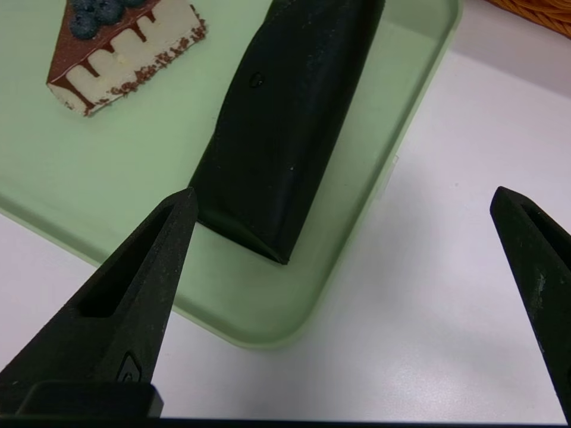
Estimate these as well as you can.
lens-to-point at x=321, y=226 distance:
22.6cm.
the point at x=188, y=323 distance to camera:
22.2cm.
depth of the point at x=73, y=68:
22.0cm.
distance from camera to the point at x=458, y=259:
21.6cm.
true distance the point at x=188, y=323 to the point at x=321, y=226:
9.4cm.
